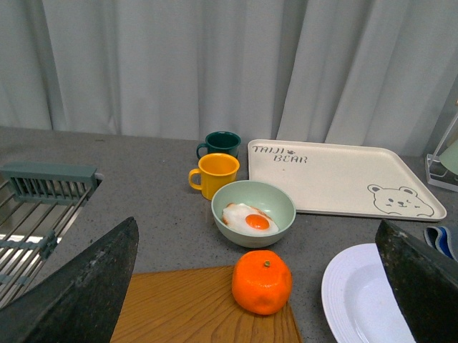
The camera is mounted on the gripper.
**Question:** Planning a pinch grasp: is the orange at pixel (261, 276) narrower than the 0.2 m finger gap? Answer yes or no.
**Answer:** yes

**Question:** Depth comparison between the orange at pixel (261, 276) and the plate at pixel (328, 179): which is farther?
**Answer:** the plate

